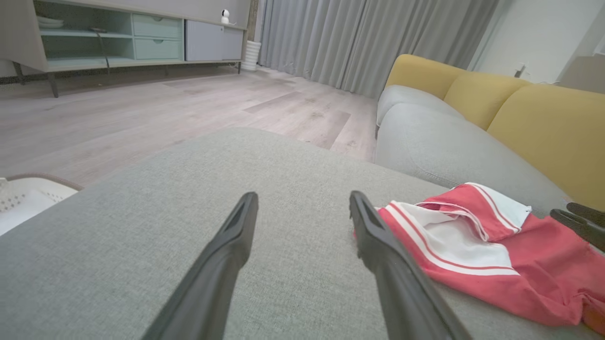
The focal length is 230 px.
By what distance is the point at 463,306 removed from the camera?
21.0cm

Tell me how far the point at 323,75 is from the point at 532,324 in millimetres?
3816

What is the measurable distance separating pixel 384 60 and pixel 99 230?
376.8 cm

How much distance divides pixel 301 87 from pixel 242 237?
3161 mm

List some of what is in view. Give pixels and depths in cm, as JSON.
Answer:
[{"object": "low cabinet", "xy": [118, 42], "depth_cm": 149.5}]

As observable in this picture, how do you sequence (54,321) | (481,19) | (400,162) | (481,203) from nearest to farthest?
(54,321)
(481,203)
(400,162)
(481,19)

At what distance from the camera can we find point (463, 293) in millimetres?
222

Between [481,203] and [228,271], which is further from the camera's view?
[481,203]

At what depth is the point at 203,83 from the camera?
6.796ft

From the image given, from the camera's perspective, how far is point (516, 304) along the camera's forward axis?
206 millimetres

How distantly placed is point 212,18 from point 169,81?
1069mm

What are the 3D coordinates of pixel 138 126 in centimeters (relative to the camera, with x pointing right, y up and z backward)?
(-83.4, 27.5, -115.0)

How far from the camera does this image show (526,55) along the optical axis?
5.775 ft

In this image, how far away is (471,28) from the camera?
9.237 ft

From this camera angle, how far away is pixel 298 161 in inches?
15.54

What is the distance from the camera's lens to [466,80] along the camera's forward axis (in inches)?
79.62

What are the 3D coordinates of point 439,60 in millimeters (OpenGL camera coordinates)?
(1861, 1627, -3065)

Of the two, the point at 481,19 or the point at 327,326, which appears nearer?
the point at 327,326
